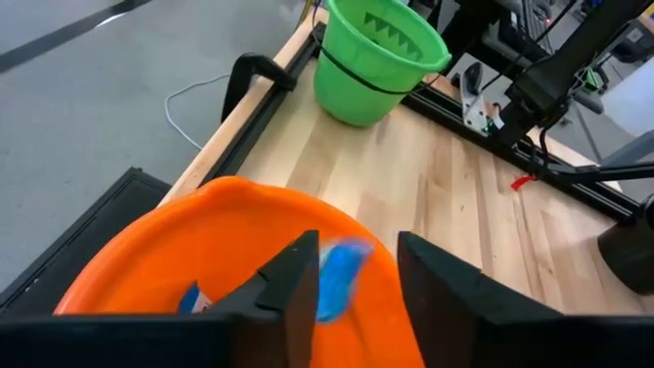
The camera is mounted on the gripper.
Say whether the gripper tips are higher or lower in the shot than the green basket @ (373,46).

Lower.

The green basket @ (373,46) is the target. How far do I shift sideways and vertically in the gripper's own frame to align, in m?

Right by 0.035 m / up by 0.076 m.

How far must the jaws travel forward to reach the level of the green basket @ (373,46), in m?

~0.281 m.

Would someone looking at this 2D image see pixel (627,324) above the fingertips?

No.

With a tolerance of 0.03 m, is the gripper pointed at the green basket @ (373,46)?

No.

